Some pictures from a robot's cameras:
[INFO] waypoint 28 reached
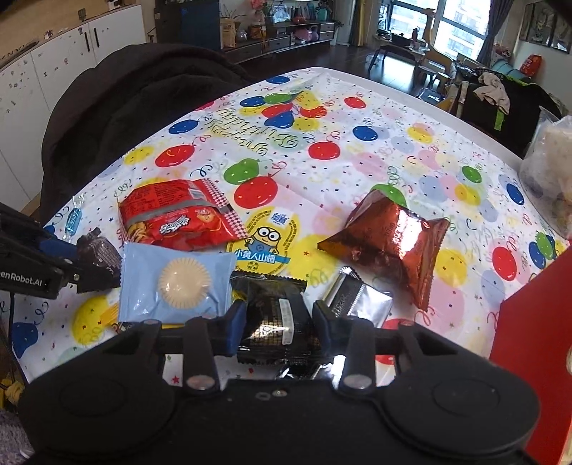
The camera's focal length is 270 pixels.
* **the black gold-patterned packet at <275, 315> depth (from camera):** 13.0 cm.
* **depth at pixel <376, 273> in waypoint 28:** 21.5 cm.
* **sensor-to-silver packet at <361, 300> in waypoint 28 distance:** 18.2 cm.
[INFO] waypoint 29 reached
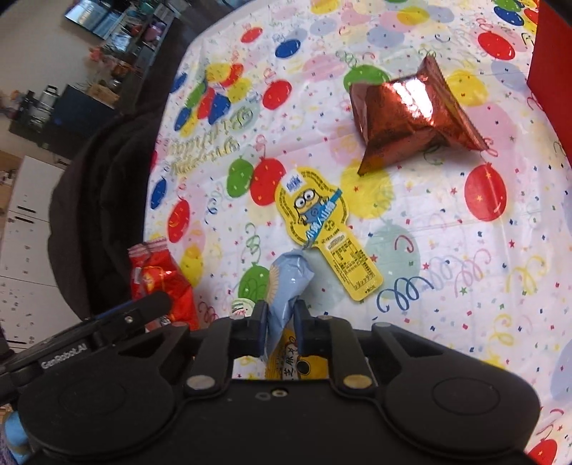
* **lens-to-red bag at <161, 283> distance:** 19.0 cm.
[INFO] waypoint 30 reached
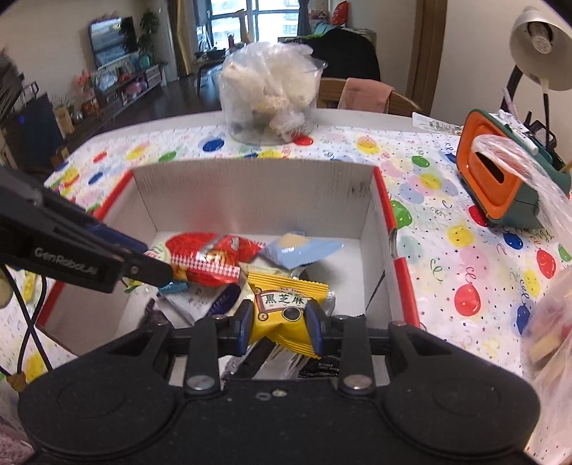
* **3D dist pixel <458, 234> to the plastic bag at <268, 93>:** 38.1 cm.
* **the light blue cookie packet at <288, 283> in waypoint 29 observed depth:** 14.1 cm.
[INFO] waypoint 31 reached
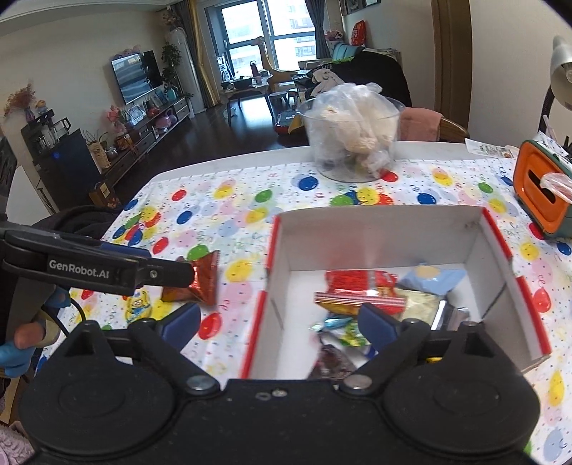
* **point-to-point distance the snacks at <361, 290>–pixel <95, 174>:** 267.4 cm.
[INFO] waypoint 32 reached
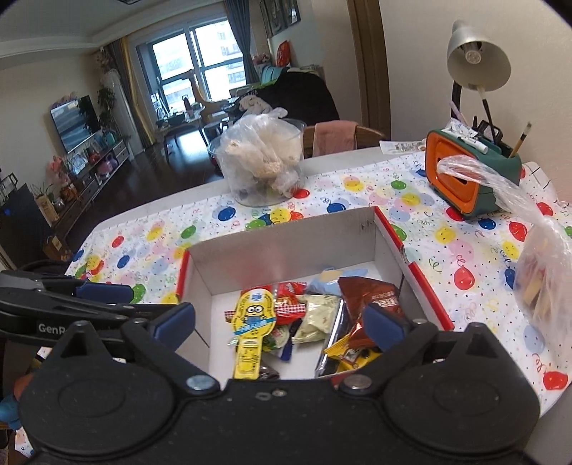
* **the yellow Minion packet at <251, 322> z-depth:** 30.1 cm.
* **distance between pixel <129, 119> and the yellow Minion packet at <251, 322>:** 493.9 cm.
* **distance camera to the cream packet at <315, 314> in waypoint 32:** 31.9 cm.
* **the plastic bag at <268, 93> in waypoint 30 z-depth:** 41.5 cm.
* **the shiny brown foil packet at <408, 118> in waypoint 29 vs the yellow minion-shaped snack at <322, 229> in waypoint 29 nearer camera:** The shiny brown foil packet.
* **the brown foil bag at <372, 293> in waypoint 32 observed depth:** 27.1 cm.
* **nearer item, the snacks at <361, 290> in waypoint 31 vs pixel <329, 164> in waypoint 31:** The snacks at <361, 290> in waypoint 31.
